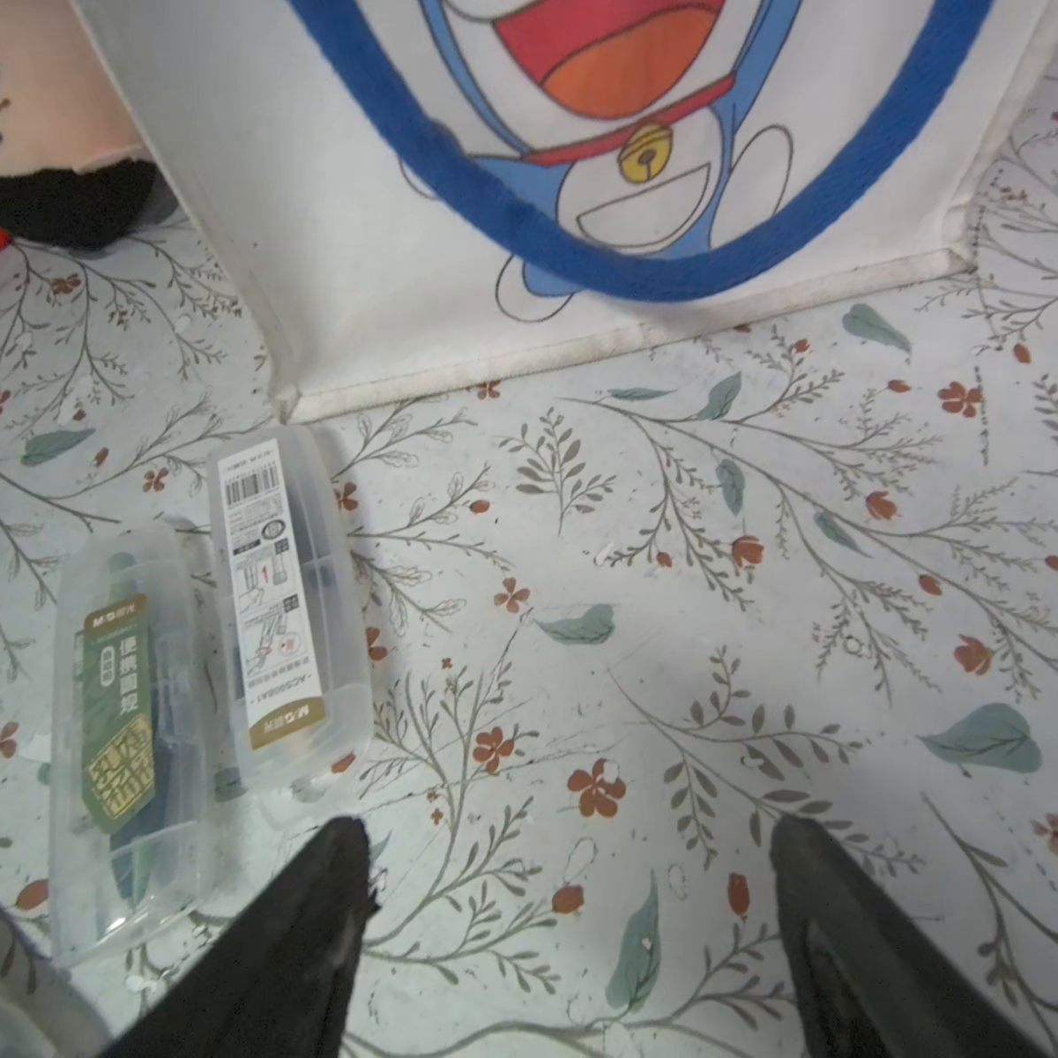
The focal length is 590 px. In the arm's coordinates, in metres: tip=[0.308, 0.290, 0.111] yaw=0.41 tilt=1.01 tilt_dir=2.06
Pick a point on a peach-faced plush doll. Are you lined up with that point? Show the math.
Peach-faced plush doll: pixel (0, 93)
Where the gripper would land if lowered vertically: (610, 877)
Error right in the picture ≈ -0.262 m
Error up in the picture ≈ 0.278 m
Picture right, in the arm's axes = (cos(yaw), sin(yaw)) = (cos(0.41), sin(0.41)) = (0.917, 0.399)
Picture up, in the arm's axes = (-sin(yaw), cos(yaw)) = (-0.399, 0.917)
Move = error right · picture right + error up · picture up = -0.262 · (0.917, 0.399) + 0.278 · (-0.399, 0.917) = (-0.351, 0.150) m
Target = tip + move = (0.308, 0.290) + (-0.351, 0.150) = (-0.043, 0.440) m
Distance to move = √((-0.351)² + 0.150²) = 0.382 m
Lined up (within 0.02 m)? 0.382 ≥ 0.02, so no
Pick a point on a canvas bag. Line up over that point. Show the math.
Canvas bag: pixel (482, 189)
Where the gripper would land if lowered vertically: (610, 877)
Error right in the picture ≈ -0.031 m
Error up in the picture ≈ 0.176 m
Picture right, in the arm's axes = (cos(yaw), sin(yaw)) = (cos(0.41), sin(0.41)) = (0.917, 0.399)
Picture up, in the arm's axes = (-sin(yaw), cos(yaw)) = (-0.399, 0.917)
Move = error right · picture right + error up · picture up = -0.031 · (0.917, 0.399) + 0.176 · (-0.399, 0.917) = (-0.099, 0.149) m
Target = tip + move = (0.308, 0.290) + (-0.099, 0.149) = (0.209, 0.439) m
Distance to move = √((-0.099)² + 0.149²) = 0.179 m
Lined up to begin with (within 0.02 m)? 0.179 ≥ 0.02, so no
